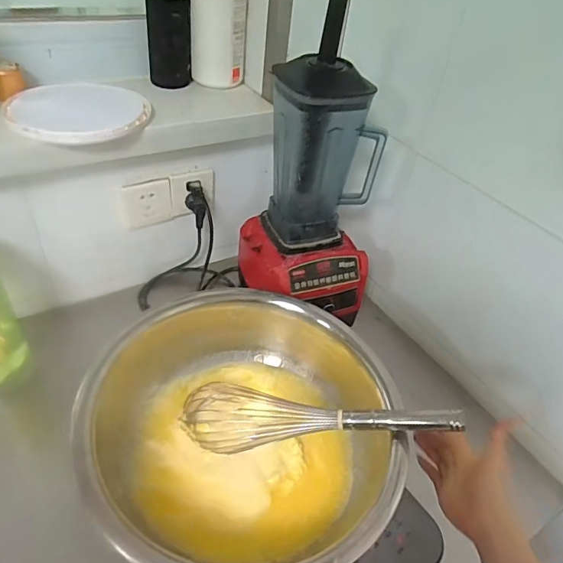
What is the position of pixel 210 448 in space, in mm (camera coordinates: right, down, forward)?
(-95, 226, 600)

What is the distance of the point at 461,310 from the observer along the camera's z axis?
2.615ft

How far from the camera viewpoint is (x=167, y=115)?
29.68 inches

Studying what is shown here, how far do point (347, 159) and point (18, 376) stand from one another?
682 millimetres

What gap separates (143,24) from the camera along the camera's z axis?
0.80 m

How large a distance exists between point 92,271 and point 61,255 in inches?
2.61

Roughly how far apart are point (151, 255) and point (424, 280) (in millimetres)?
536

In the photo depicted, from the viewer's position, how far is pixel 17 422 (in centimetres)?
78.7

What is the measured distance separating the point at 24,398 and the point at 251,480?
0.47m

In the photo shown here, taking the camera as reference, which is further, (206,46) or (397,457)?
(206,46)

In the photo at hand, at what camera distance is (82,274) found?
86.2 cm

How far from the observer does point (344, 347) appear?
0.64m

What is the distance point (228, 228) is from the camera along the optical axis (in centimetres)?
98.1

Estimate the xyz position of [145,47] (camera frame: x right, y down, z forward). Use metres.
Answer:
(-0.246, -0.423, 0.819)

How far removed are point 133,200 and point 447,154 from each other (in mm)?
543

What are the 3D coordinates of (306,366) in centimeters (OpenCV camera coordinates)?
(3.9, 13.2, 69.6)

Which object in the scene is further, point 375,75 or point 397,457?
point 375,75

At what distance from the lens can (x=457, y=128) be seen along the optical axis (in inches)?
27.26

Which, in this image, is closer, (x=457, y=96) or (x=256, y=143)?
(x=457, y=96)

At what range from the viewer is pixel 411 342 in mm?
922

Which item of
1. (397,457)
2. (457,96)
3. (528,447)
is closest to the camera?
(397,457)

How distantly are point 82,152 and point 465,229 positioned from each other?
0.61 metres

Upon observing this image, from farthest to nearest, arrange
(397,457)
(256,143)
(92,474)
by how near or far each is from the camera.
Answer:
1. (256,143)
2. (397,457)
3. (92,474)
